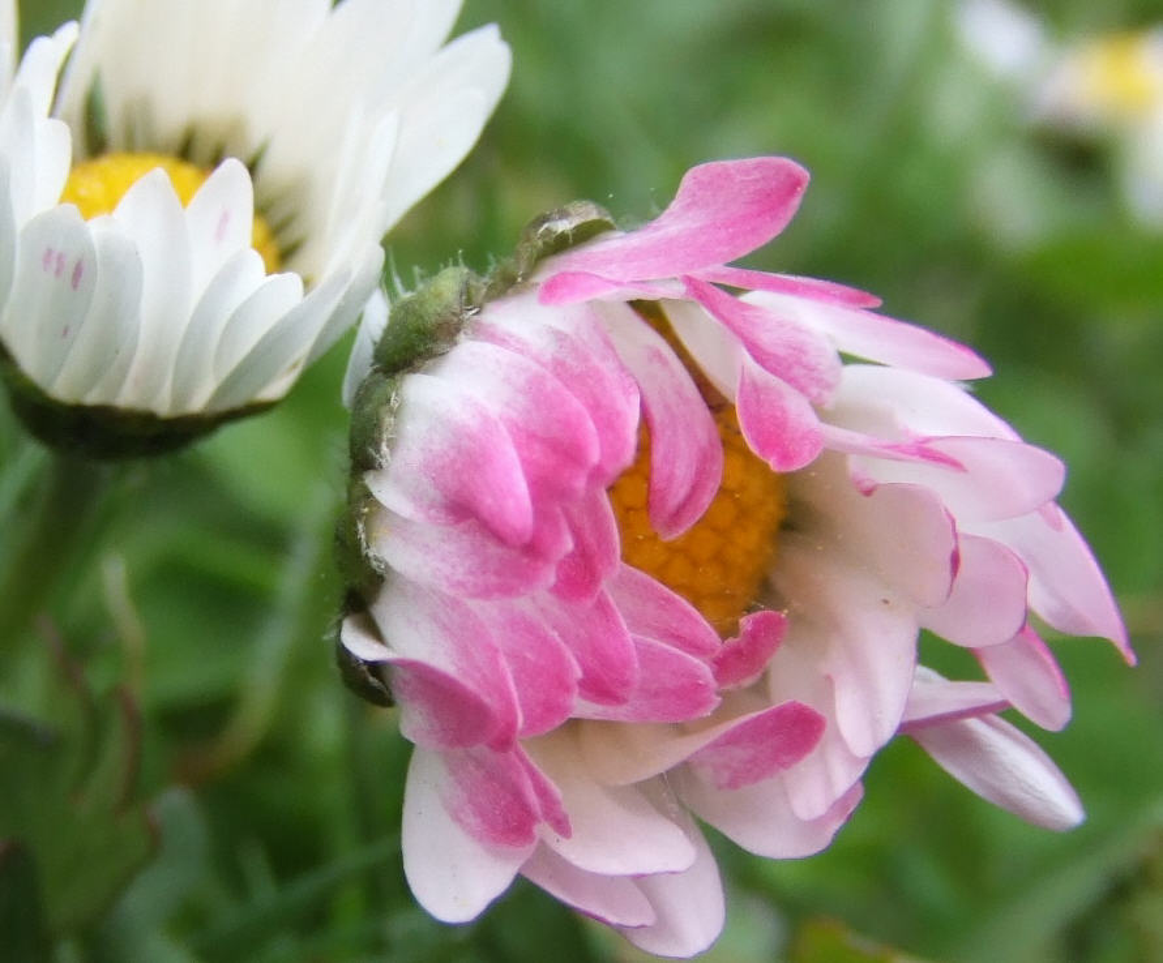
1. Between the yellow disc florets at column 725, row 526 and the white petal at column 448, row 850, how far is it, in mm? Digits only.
11
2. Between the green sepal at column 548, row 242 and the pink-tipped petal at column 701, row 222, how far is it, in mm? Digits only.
4
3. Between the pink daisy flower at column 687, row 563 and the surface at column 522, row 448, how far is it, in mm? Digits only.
7
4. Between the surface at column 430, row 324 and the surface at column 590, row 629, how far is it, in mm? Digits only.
8
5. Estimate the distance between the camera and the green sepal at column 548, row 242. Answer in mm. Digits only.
56
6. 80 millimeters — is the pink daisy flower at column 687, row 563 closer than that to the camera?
yes
